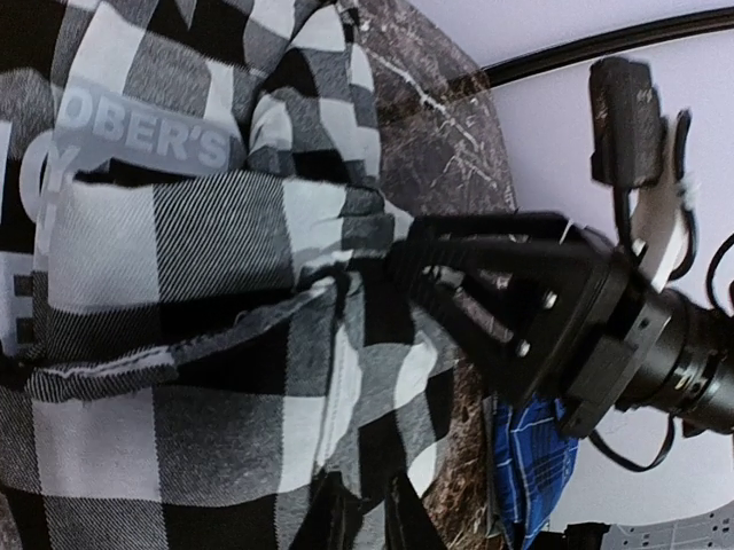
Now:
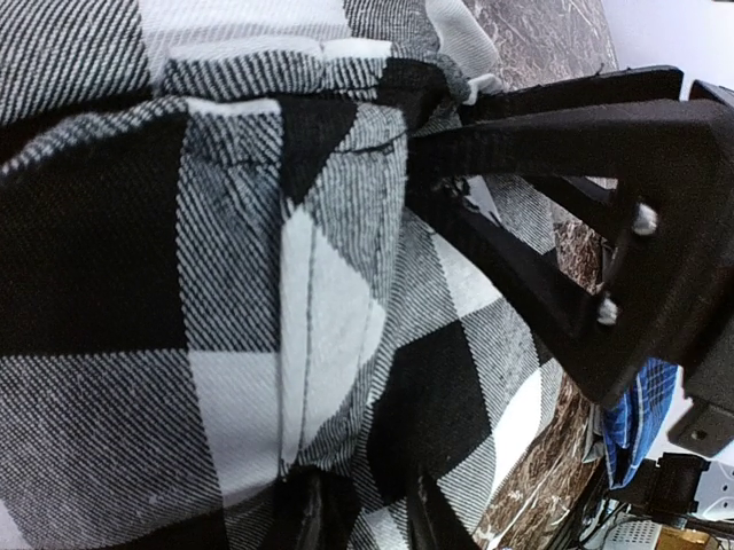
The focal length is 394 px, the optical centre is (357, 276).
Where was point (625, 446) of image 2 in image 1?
[517, 521]
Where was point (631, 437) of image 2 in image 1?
[522, 513]
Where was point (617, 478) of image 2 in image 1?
[516, 546]
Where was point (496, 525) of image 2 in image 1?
out of view
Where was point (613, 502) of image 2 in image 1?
out of view
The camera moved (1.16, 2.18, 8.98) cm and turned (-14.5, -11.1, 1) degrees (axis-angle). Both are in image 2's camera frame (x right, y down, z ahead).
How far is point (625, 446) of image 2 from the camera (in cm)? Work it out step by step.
Match in image 1: (517, 521)
Lens distortion: too large to triangulate
Depth ~ 25.6 cm
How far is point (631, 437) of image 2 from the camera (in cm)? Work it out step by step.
Match in image 1: (522, 513)
Lens distortion: too large to triangulate
Depth ~ 25.9 cm
